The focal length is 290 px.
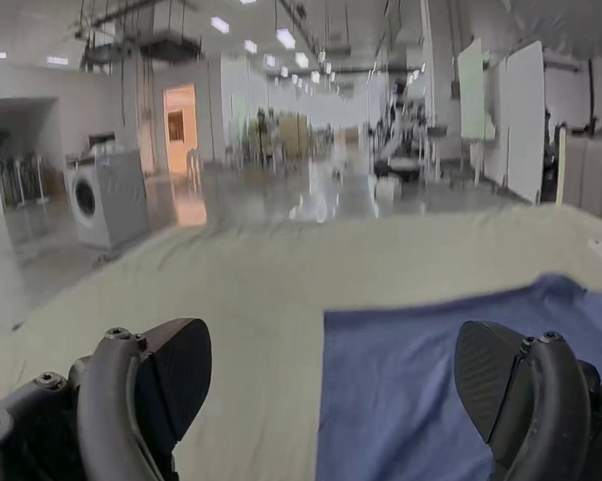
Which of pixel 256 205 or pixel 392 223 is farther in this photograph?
pixel 256 205

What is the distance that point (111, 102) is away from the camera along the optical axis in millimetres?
5853

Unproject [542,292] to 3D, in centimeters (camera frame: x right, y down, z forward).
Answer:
(54.0, 14.7, 49.4)

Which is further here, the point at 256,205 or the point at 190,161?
the point at 190,161

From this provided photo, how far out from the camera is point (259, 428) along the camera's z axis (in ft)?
1.217

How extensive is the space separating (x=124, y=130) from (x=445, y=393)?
8.023m

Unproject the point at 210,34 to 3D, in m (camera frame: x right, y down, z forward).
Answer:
(-2.551, -5.199, 5.931)

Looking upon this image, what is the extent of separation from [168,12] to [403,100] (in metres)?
6.332

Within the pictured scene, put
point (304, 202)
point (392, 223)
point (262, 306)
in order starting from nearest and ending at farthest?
point (262, 306) → point (392, 223) → point (304, 202)

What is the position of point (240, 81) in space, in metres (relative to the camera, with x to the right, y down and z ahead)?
(-1.646, -3.993, 6.455)

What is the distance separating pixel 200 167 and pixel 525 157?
658.2 cm

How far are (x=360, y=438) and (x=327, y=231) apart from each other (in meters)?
0.827

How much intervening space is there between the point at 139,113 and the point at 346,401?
784.8 centimetres

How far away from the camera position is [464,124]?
12.434ft

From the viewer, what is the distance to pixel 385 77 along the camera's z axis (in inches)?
234.94

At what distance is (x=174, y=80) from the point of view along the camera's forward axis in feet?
20.263

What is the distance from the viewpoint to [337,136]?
6.702 m

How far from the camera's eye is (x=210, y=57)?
594.3 centimetres

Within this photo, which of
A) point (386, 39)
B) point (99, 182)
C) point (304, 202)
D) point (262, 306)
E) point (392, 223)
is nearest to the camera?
point (262, 306)

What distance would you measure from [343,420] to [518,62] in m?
3.794

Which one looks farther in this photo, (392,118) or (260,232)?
(392,118)

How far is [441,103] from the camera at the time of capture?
4.830 m

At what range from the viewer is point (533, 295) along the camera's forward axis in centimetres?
50.2
